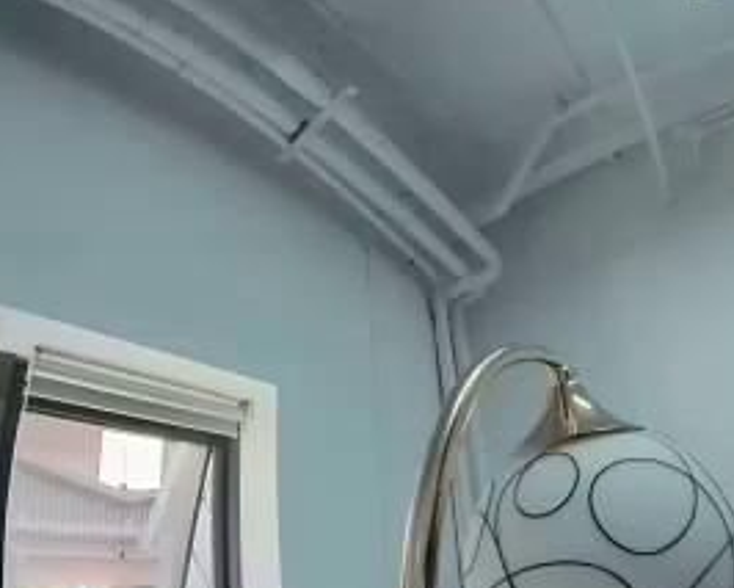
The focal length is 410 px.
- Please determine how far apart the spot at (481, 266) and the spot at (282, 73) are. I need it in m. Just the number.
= 1.44
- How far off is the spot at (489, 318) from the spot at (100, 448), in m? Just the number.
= 2.13
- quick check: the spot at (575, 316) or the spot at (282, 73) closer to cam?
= spot at (282, 73)
